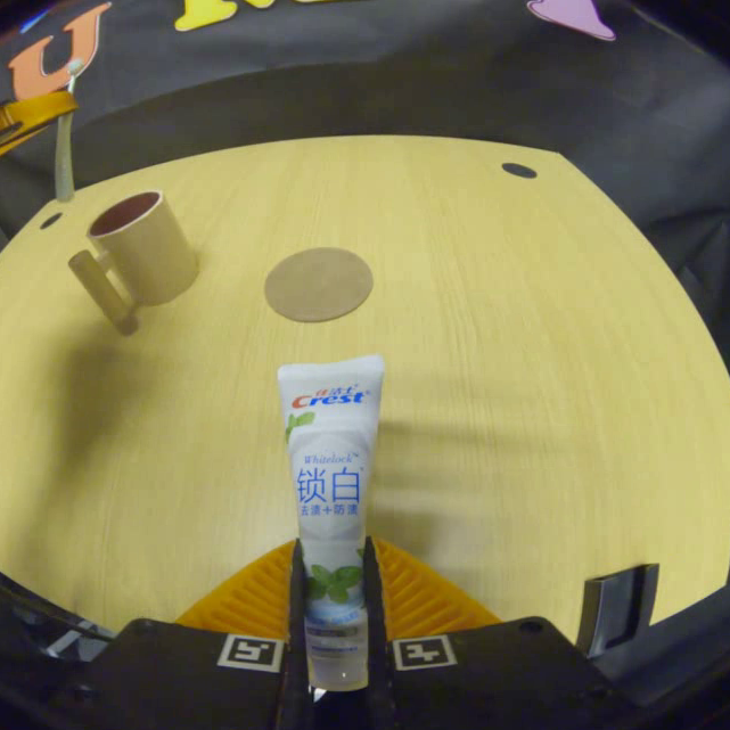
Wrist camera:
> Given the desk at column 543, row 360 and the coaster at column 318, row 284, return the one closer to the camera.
desk
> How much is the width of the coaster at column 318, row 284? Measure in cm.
8.9
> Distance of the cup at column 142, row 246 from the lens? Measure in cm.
24.4
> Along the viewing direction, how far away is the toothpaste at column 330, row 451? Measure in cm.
12.6
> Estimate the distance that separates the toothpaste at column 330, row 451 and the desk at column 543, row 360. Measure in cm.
19.0
